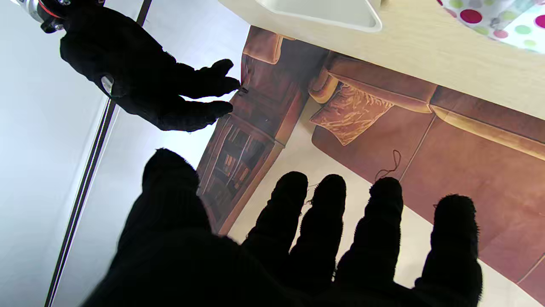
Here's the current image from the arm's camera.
What depth does the camera see point (249, 67) at? Tell me briefly. Answer: It's roughly 99.9 cm from the lens.
Not the pixel distance, the real one: how far is point (242, 73) from point (335, 111)? Tell me briefly. Answer: About 44.5 cm, straight-line.
Tell me how far into the scene point (335, 111) sits, measured from the camera. Tell me briefly. Answer: Maybe 87.0 cm.
What's the depth to point (242, 73)? Tell me briefly. Answer: That's 102.1 cm.
Please determine how far apart point (263, 149) and point (109, 123) are. Tell me briefly. Answer: It's about 62.3 cm.
